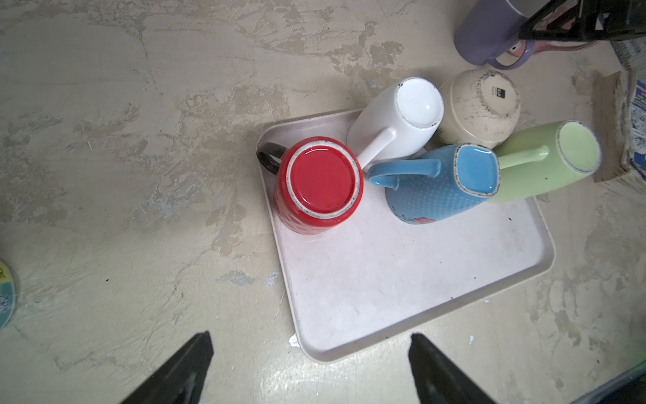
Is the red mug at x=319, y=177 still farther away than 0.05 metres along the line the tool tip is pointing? Yes.
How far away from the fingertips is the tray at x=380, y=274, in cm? 20.9 centimetres.
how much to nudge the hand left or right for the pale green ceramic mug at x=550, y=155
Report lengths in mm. Right 251 millimetres.
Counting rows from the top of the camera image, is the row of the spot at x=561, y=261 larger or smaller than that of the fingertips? Smaller.
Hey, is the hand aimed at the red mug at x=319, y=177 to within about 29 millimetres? Yes.
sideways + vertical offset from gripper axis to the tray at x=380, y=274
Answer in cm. Right 8.5 centimetres and down 12.1 centimetres.
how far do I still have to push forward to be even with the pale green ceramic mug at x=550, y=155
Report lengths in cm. 16.7 centimetres.
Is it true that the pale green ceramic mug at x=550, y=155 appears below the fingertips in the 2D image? No.
